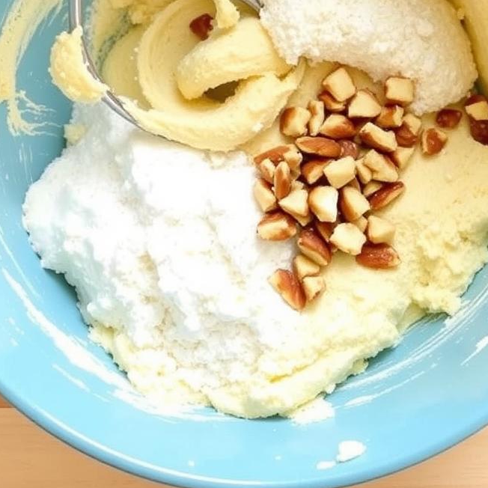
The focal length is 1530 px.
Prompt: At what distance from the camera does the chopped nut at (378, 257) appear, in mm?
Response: ~498 mm.

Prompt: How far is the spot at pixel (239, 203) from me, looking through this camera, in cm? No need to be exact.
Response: ~50 cm.

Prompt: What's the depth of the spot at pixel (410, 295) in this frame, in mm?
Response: ~502 mm.

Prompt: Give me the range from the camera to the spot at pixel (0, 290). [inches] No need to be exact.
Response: ~19 in.

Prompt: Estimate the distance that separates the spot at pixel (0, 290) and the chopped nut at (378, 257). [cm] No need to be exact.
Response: ~12 cm.

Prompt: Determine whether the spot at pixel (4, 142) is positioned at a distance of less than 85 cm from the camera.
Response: Yes.

